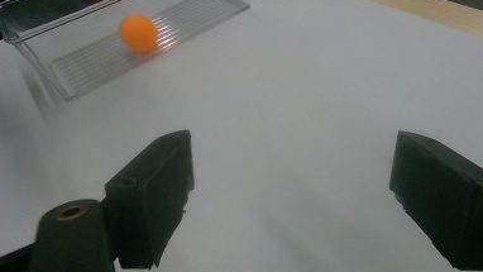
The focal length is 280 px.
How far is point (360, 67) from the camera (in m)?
0.280
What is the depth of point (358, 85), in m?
0.264
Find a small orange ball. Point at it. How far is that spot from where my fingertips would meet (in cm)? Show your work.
Where the fingertips would meet: at (289, 143), depth: about 11.2 cm
Small orange ball: at (138, 33), depth: about 29.9 cm
Forward = object depth - fingertip depth = 29.9 - 11.2 = 18.7 cm
Right of the fingertips: about -15.0 cm
Down from the fingertips: about -10.9 cm
Distance = sqrt(forward^2 + right^2 + down^2) = sqrt(18.7^2 + (-15.0)^2 + (-10.9)^2) = 26.3 cm
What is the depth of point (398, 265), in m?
0.167
